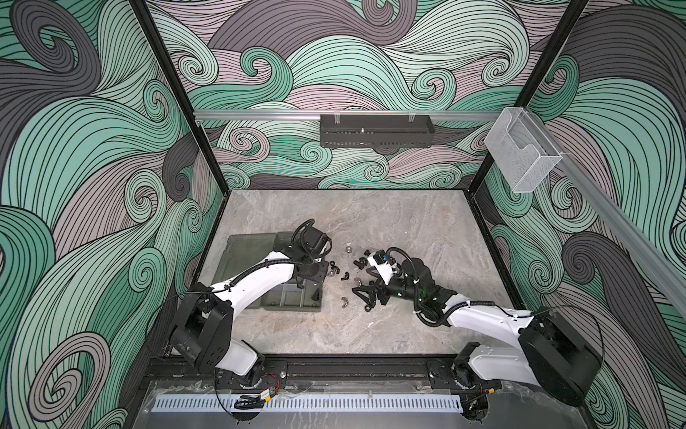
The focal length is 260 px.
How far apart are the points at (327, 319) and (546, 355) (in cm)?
58.7
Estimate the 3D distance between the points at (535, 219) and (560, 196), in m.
0.13
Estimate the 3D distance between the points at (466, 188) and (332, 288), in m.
0.83
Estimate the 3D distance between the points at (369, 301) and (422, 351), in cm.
25.5
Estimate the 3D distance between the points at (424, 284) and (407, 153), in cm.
65.7
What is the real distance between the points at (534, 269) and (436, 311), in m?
0.52
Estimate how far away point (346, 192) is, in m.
1.24
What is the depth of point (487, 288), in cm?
92.7
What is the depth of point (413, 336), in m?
0.82
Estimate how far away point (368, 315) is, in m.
0.86
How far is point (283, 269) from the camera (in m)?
0.57
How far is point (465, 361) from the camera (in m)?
0.64
